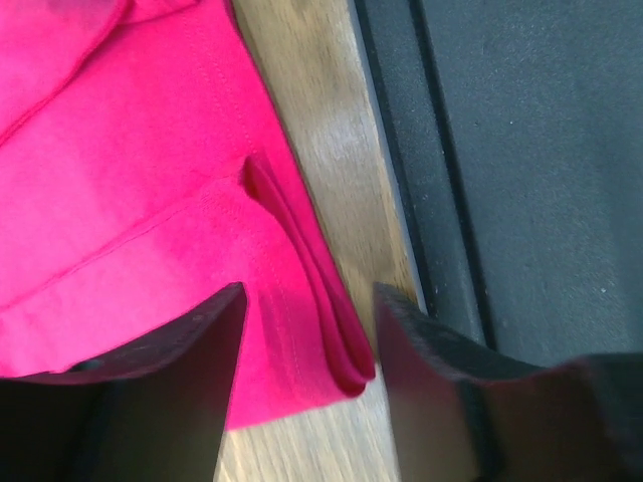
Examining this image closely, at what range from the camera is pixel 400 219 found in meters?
0.15

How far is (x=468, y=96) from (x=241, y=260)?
106 millimetres

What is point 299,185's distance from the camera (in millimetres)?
153

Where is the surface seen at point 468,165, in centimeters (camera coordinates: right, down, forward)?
(5.0, -2.8, 13.5)

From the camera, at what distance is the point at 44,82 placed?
185 millimetres

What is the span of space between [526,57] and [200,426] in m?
0.14

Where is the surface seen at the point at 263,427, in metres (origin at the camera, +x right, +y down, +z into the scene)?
(-0.028, 0.085, 0.183)

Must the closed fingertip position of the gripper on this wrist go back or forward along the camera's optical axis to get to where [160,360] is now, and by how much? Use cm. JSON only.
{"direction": "back", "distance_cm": 7.2}

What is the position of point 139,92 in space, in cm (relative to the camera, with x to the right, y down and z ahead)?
(-8.1, -6.7, 17.1)

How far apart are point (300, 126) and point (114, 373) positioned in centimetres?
11.2

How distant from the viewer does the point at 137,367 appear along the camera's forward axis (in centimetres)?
7.3

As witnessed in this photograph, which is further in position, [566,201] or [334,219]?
[334,219]

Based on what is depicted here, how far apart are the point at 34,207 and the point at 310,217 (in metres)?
0.16

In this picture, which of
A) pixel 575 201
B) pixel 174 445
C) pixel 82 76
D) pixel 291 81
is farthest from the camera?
pixel 82 76

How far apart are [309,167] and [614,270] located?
0.11 meters

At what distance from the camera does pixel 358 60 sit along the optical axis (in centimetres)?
14.1

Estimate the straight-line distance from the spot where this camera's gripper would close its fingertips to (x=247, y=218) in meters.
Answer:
0.04

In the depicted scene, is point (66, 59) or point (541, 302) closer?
point (541, 302)

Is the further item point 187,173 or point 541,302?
point 187,173

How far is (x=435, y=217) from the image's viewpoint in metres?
0.14

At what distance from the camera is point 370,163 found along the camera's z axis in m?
0.15

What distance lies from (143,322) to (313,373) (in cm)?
9.4

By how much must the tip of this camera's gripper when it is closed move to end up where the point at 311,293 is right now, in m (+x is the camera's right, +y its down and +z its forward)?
(0.001, 0.002, 0.006)

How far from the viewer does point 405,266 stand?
0.486ft

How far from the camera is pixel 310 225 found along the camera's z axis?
154 mm

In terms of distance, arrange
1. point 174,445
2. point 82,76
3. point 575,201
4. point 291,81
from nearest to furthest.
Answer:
point 174,445
point 575,201
point 291,81
point 82,76

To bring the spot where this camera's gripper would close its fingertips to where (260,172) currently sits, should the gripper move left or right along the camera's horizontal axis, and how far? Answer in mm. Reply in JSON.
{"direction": "left", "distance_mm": 19}
